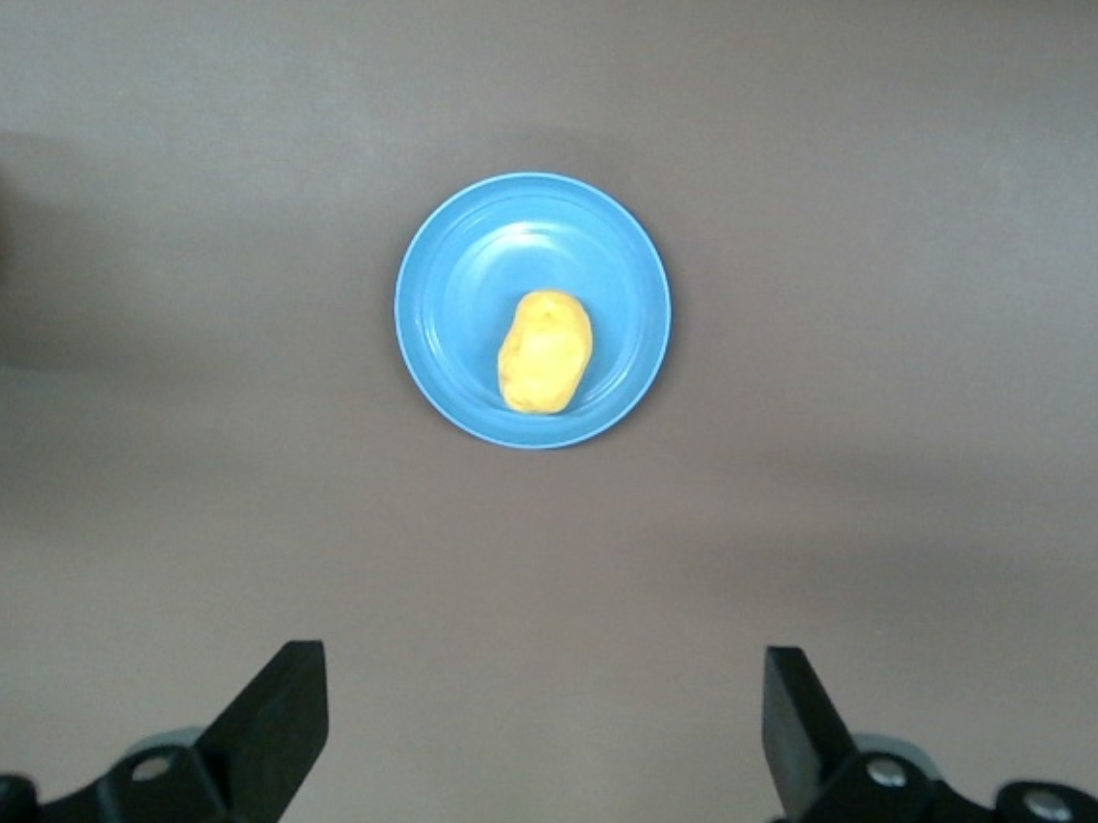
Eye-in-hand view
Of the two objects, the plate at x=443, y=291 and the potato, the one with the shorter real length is the potato.
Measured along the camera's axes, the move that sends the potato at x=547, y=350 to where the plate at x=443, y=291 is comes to 7.8 centimeters left, 4.5 centimeters up and 3.2 centimeters forward.
